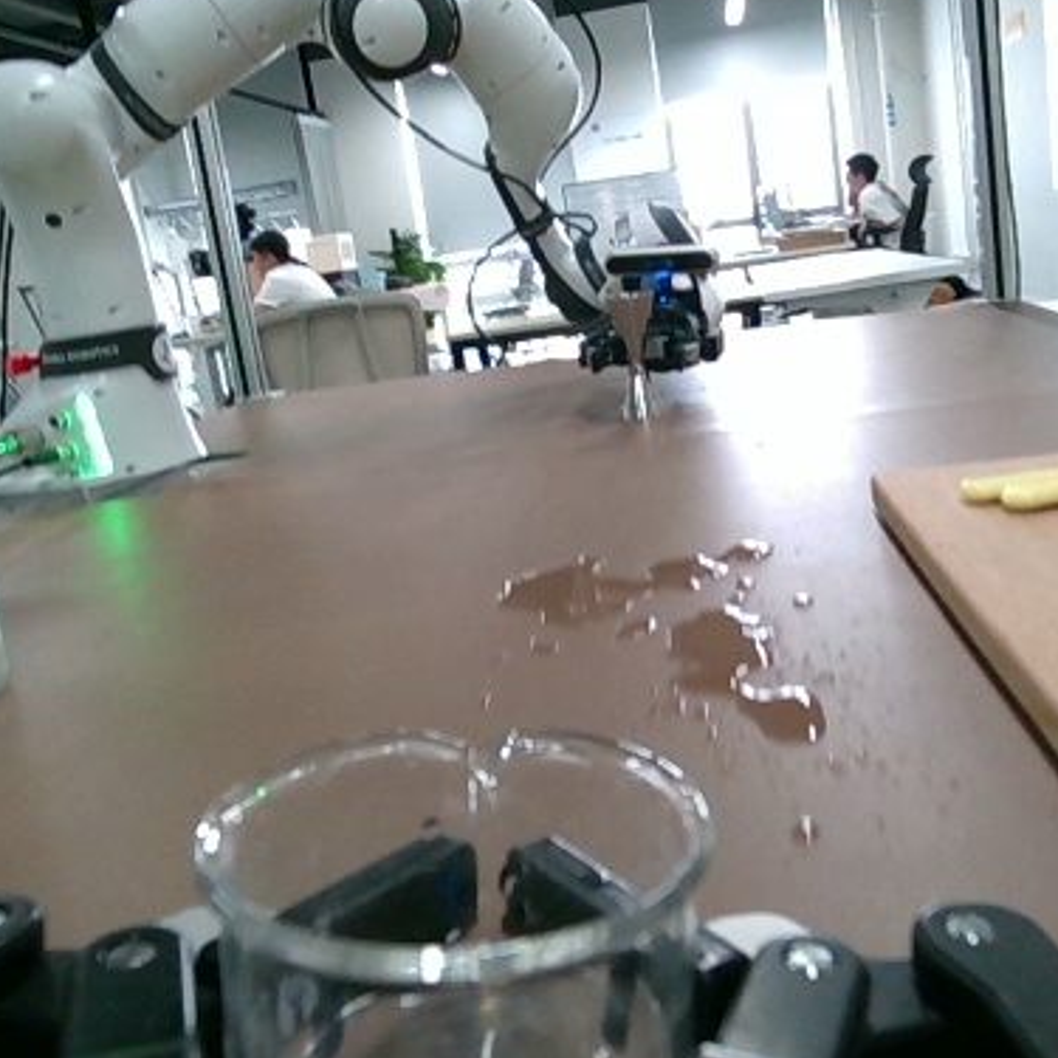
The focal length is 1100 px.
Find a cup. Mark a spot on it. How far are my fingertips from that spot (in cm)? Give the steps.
Where the fingertips would meet: pixel (505, 856), depth: about 16.4 cm
Cup: pixel (461, 921), depth: about 12.8 cm
Forward = object depth - fingertip depth = 12.8 - 16.4 = -3.6 cm
Right of the fingertips: about -0.3 cm
Down from the fingertips: about -0.5 cm
Distance = sqrt(forward^2 + right^2 + down^2) = sqrt((-3.6)^2 + (-0.3)^2 + (-0.5)^2) = 3.6 cm
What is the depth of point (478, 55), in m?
1.074
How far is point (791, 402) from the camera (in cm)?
99.6
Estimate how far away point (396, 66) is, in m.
1.026
